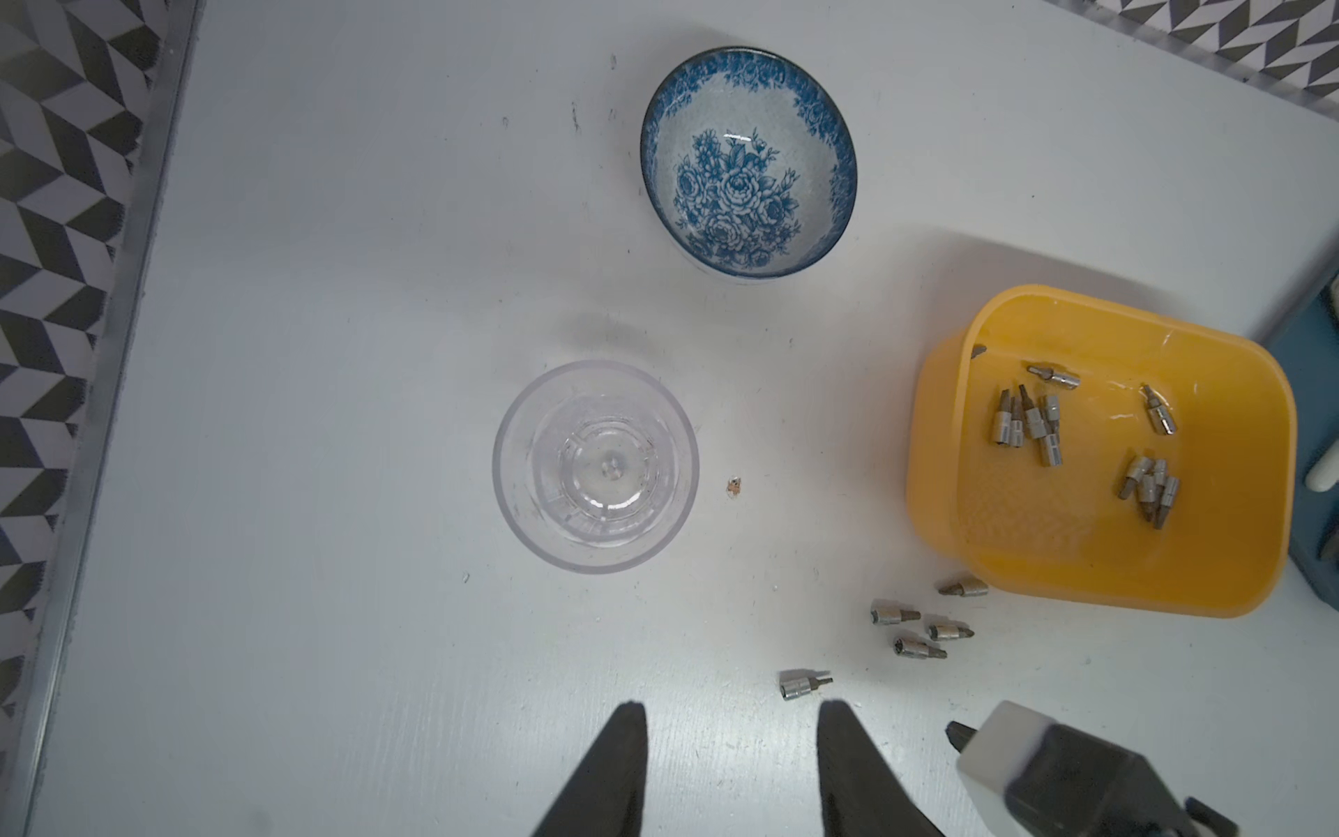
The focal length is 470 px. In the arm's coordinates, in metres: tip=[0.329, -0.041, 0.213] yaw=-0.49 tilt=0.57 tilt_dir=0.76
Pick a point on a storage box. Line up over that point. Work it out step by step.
Storage box: pixel (934, 471)
Spot straight below the gripper: (628, 548)
Error right in the picture ≈ 0.172 m
Error up in the picture ≈ 0.042 m
Picture right, in the arm's axes = (cos(yaw), sin(yaw)) = (cos(-0.49), sin(-0.49)) = (0.882, -0.471)
Picture up, in the arm's axes = (-sin(yaw), cos(yaw)) = (0.471, 0.882)
Move = error right * picture right + error up * picture up = 0.172 * (0.882, -0.471) + 0.042 * (0.471, 0.882) = (0.171, -0.044) m
Goal = tip + move = (0.329, -0.041) + (0.171, -0.044) = (0.500, -0.085) m
Length of the move = sqrt(0.171^2 + (-0.044)^2) = 0.177 m
Lined up to begin with (within 0.02 m)? 0.177 >= 0.02, so no
